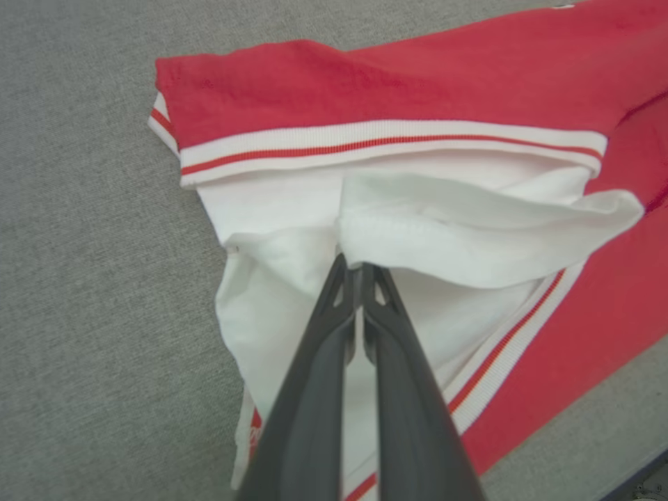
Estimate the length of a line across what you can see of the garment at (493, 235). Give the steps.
Actual size ≈ 19.3 cm
Edges: (465, 26), (522, 439)
Size in pixels = sqrt((522 - 465)^2 + (439 - 26)^2) = 417 px
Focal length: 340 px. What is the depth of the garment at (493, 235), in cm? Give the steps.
Depth = focal length * actual size / size in pixels = 340 * 19.3 / 417 = 15.7 cm
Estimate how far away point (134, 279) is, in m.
0.137
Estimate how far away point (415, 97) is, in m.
0.152
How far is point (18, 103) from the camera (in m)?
0.154
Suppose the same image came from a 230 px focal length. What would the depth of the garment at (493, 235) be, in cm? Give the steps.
Depth = focal length * actual size / size in pixels = 230 * 19.3 / 417 = 10.6 cm
